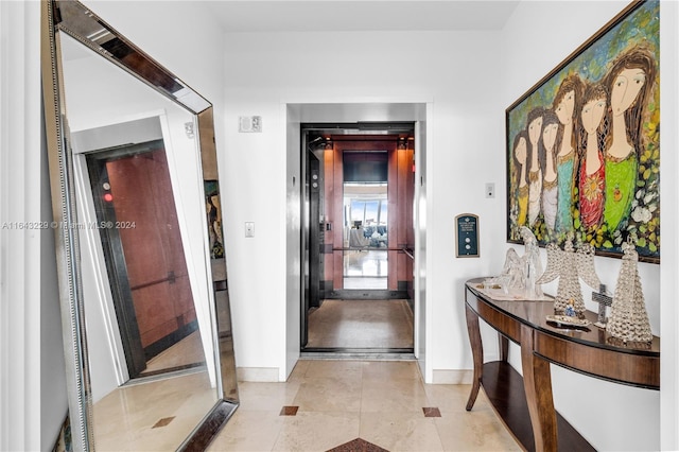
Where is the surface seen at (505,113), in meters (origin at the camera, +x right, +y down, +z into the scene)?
(1.20, -0.82, 2.44)

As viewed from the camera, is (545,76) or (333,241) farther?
(333,241)

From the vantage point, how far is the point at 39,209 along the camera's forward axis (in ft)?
3.48

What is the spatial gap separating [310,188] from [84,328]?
2.87 metres

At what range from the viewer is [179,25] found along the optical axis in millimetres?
1979

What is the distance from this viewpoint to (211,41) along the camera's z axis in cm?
241

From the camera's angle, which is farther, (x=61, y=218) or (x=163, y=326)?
(x=163, y=326)

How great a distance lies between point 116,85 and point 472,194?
2314 mm

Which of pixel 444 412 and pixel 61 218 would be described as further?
pixel 444 412

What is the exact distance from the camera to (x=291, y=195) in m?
2.79

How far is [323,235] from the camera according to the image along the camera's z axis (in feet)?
15.1

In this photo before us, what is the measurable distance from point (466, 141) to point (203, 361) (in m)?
2.39

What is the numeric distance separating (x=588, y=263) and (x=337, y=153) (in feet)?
12.6

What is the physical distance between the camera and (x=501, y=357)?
2.45 meters

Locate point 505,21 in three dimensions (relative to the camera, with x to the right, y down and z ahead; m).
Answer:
(1.20, -1.48, 2.45)

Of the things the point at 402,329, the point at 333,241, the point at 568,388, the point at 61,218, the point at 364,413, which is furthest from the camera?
the point at 333,241

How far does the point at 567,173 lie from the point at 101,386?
226 cm

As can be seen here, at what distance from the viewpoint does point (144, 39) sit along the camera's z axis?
5.45 ft

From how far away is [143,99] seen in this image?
5.60ft

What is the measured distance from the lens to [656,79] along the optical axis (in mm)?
1156

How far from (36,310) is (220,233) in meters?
1.31

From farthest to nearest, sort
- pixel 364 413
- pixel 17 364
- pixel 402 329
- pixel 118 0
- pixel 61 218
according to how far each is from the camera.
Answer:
pixel 402 329 → pixel 364 413 → pixel 118 0 → pixel 61 218 → pixel 17 364

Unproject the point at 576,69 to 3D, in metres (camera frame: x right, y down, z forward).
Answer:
(1.13, -0.75, 1.61)
